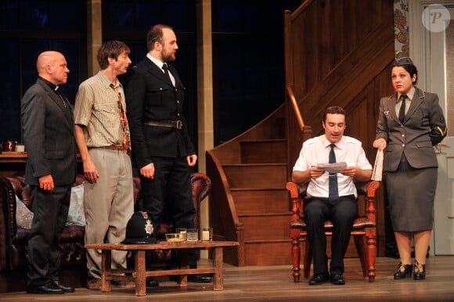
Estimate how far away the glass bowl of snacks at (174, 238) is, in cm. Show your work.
Opposite edges: (165, 238), (184, 237)
True size ≈ 11.6 cm
Apparent size = sqrt((184 - 165)^2 + (238 - 237)^2) = 19 px
Focal length ≈ 1490 px
Depth = focal length * true size / apparent size = 1490 * 11.6 / 19 = 909.7 cm
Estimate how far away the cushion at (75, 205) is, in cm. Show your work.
Opposite edges: (78, 185), (75, 225)
True size ≈ 30.4 cm
Apparent size = sqrt((78 - 75)^2 + (225 - 185)^2) = 40 px
Depth = focal length * true size / apparent size = 1490 * 30.4 / 40 = 1132.4 cm
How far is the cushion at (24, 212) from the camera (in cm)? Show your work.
Opposite edges: (17, 197), (17, 226)
True size ≈ 20.6 cm
Apparent size = 226 - 197 = 29 px
Depth = focal length * true size / apparent size = 1490 * 20.6 / 29 = 1058.4 cm
